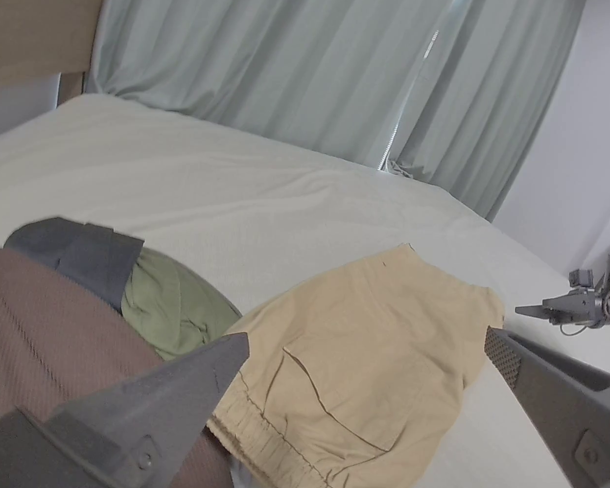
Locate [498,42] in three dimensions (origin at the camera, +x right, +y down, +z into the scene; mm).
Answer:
(1089, -1180, 908)

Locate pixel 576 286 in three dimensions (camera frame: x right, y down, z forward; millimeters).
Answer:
(433, 91, 266)

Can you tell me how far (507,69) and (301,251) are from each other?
1819 millimetres

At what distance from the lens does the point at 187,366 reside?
0.07m

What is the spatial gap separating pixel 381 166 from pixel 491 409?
129.5 centimetres

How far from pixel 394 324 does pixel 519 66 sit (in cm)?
195.4

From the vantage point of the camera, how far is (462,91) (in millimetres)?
1094

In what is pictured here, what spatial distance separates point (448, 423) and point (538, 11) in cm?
226.9

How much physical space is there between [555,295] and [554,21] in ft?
6.75

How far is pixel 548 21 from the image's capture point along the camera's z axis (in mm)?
804

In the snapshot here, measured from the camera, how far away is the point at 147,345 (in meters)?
0.18

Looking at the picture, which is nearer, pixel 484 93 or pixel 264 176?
pixel 264 176

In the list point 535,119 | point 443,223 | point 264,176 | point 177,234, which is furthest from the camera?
point 535,119

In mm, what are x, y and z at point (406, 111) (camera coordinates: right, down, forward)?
(515, -699, 1143)

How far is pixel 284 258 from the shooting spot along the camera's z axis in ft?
1.25

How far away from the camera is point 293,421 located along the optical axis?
16.6 centimetres

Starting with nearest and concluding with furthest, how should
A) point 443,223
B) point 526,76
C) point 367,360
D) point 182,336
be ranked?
point 182,336 → point 367,360 → point 443,223 → point 526,76

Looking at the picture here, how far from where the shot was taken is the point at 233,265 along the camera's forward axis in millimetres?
334

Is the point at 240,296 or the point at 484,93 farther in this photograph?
the point at 484,93

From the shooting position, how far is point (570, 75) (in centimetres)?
103.6

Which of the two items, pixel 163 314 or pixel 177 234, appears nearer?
pixel 163 314

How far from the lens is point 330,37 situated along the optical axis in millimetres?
850

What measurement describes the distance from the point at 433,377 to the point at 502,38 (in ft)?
6.01
